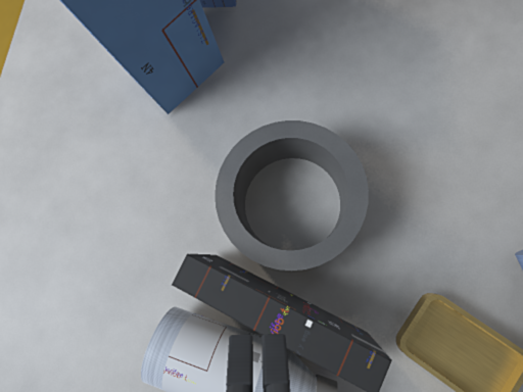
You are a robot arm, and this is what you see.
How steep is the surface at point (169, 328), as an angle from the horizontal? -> approximately 42 degrees
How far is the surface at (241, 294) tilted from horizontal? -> approximately 0 degrees
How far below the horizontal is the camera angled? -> approximately 77 degrees
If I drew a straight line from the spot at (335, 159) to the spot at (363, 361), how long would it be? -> approximately 121 mm
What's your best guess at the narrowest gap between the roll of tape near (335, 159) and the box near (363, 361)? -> approximately 12 mm
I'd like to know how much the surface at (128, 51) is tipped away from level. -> approximately 90 degrees
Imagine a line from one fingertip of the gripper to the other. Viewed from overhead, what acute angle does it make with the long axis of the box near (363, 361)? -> approximately 27 degrees
